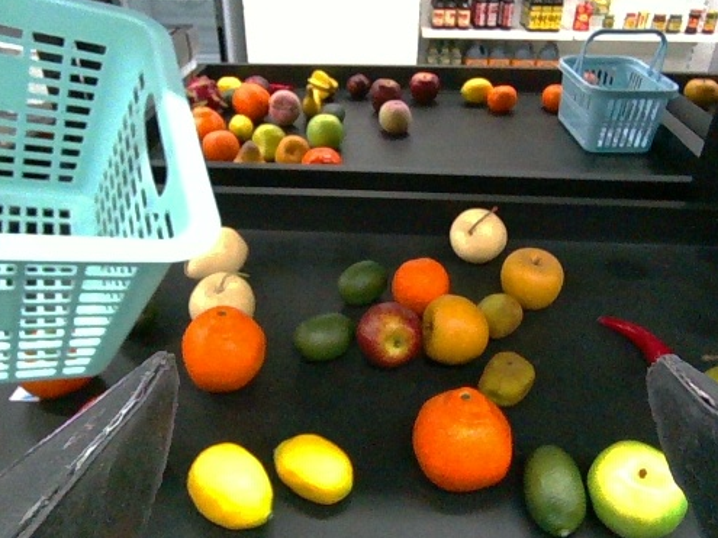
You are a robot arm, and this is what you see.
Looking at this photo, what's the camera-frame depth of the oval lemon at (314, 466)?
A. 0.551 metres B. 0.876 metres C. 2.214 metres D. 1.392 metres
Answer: A
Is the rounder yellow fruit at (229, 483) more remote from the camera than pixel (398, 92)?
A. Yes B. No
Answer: B
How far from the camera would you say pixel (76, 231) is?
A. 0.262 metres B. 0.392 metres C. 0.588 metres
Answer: C
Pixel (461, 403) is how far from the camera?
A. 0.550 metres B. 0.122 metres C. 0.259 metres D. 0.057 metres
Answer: A
